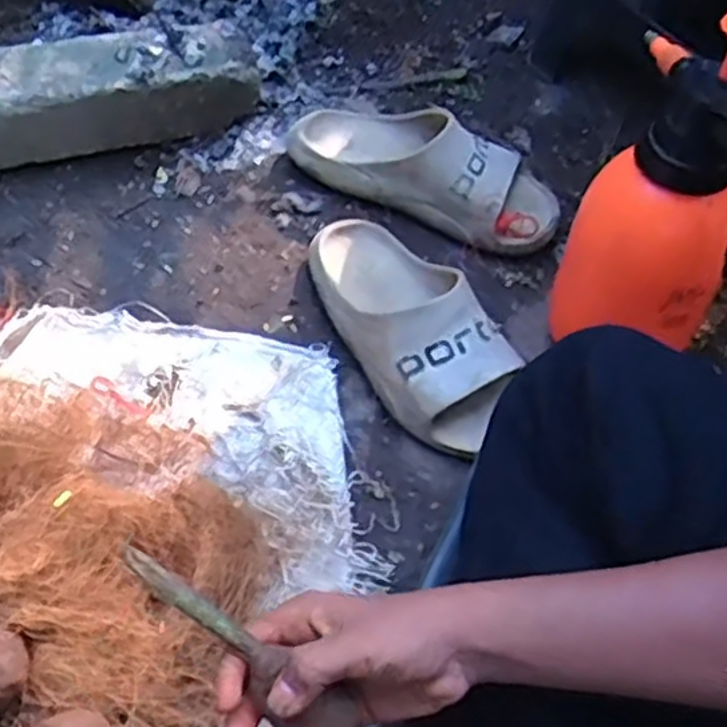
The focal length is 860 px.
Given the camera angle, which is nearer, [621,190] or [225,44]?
[621,190]

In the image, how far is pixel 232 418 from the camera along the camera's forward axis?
2.396 feet

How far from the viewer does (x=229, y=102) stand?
2.994 feet

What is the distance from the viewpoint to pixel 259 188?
0.895m

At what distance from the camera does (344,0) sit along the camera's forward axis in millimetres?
1066

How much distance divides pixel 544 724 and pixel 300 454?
278 millimetres

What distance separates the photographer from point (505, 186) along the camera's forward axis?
2.728ft

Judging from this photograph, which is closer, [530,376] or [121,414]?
[530,376]

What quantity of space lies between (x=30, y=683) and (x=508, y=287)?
542 mm

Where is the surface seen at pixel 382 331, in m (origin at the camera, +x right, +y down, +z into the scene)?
(0.015, -0.027, 0.723)

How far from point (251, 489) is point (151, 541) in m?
0.101

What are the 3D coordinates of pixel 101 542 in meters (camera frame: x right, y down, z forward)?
(-0.184, 0.126, 0.596)

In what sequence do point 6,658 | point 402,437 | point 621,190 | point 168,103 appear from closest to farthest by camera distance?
point 6,658, point 621,190, point 402,437, point 168,103

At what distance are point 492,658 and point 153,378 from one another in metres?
0.416

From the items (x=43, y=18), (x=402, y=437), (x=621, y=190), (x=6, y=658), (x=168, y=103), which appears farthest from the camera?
(x=43, y=18)

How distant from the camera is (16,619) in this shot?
0.575 m

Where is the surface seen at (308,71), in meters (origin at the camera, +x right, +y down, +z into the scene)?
(-0.064, -0.337, 1.010)

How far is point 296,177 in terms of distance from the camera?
2.922 ft

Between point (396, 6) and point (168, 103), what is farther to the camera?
point (396, 6)

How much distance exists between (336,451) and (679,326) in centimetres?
29.2

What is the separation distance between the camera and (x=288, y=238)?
0.856 m

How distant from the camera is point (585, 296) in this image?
2.306ft

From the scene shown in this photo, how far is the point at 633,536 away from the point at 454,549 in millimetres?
181
